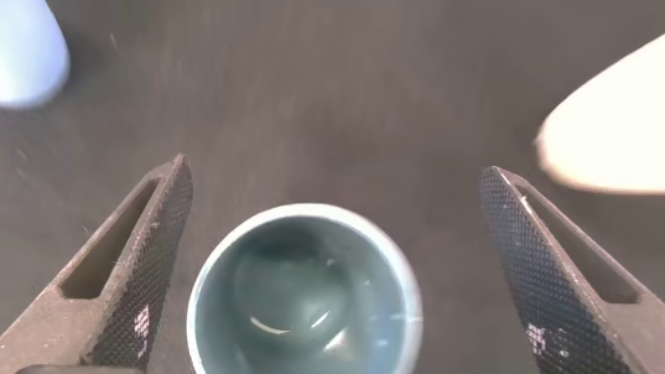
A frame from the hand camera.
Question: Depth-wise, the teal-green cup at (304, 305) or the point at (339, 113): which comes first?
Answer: Closer: the teal-green cup at (304, 305)

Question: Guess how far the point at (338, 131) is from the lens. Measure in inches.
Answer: It's about 9.5 inches away.

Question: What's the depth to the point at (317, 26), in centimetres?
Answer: Roughly 24.9 centimetres from the viewpoint.

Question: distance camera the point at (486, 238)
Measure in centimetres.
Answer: Looks like 24.9 centimetres.

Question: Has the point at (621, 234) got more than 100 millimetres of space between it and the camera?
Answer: yep

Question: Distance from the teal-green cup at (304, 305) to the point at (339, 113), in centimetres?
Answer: My estimate is 11.3 centimetres.

